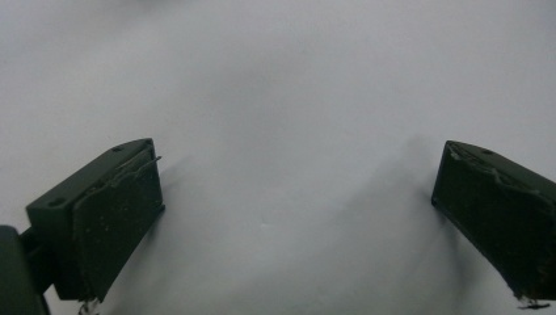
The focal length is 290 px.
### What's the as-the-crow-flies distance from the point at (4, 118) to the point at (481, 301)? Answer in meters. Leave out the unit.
0.180

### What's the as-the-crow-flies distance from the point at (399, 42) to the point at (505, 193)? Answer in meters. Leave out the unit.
0.091

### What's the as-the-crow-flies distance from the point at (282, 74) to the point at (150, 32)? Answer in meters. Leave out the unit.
0.064

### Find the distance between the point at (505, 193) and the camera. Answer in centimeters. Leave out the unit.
5.9

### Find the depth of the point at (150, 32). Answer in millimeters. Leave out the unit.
128

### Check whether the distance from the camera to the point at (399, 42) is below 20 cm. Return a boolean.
true

